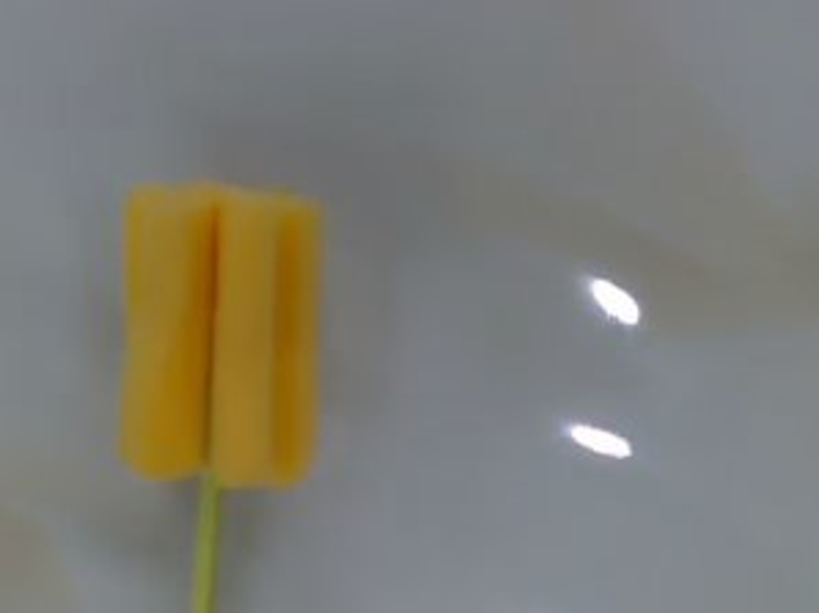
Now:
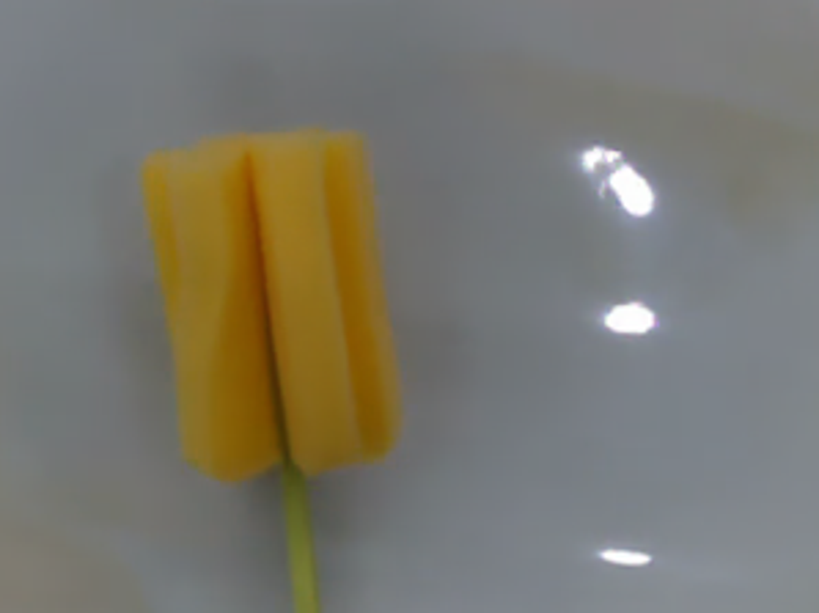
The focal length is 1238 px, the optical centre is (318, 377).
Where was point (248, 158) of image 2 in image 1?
[217, 203]
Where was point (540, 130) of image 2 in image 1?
[493, 225]
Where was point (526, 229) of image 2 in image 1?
[465, 310]
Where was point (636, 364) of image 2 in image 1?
[541, 449]
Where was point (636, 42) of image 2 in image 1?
[594, 163]
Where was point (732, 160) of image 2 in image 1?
[661, 284]
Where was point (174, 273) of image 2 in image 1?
[136, 288]
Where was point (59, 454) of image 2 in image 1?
[9, 428]
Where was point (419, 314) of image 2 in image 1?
[355, 366]
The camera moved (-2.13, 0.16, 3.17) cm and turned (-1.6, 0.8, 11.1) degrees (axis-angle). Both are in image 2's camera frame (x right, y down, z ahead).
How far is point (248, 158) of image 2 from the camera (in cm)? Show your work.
Match in image 1: (217, 203)
Lens distortion: small
Corrected for the turn = (217, 203) rotated by (1.6, -0.8, -11.1) degrees = (164, 192)
Parallax in x = 164 − 248 = -84 px
Pixels from centre = 164 − 318 = -154 px
Depth = (focal length × move right − pixels from centre × move ahead) / parallax = (1238 × (-2.13) − (-154) × 3.17) / (-84) = (-2636.94 − (-488.18)) / (-84) = -2148.76 / (-84) = 25.6 cm
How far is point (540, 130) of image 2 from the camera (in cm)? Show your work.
Match in image 1: (493, 225)
Lens distortion: small
Corrected for the turn = (493, 225) rotated by (1.6, -0.8, -11.1) degrees = (440, 161)
Parallax in x = 440 − 540 = -100 px
Pixels from centre = 440 − 318 = 122 px
Depth = (focal length × move right − pixels from centre × move ahead) / parallax = (1238 × (-2.13) − 122 × 3.17) / (-100) = (-2636.94 − 386.74) / (-100) = -3023.68 / (-100) = 30.2 cm
